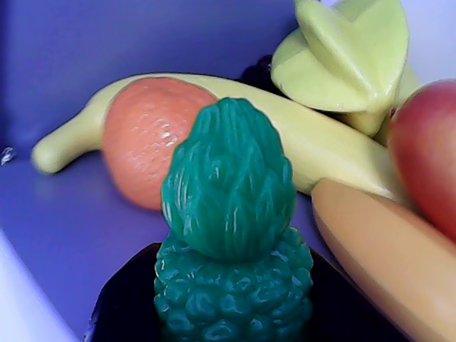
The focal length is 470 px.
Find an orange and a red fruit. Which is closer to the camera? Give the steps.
Orange: pixel (153, 139), depth ≈ 15.9 cm
Red fruit: pixel (428, 157), depth ≈ 13.8 cm
Compare the depths: 13.8 < 15.9
Closer to the camera: red fruit
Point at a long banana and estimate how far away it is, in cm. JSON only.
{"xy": [321, 142], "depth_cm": 18.9}
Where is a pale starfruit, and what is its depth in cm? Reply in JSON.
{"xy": [349, 60], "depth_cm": 18.9}
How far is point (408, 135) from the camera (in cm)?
14.6
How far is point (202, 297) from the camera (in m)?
0.087
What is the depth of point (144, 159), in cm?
15.9
